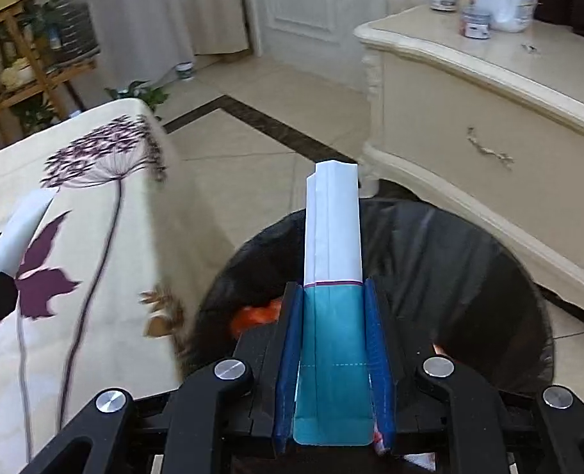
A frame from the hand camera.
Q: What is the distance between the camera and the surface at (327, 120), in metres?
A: 1.496 metres
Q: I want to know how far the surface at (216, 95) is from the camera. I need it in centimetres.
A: 178.1 centimetres
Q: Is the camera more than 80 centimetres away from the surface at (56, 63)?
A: Yes
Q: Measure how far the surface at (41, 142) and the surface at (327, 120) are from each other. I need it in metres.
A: 1.242 metres
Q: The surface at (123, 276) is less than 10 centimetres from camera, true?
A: No
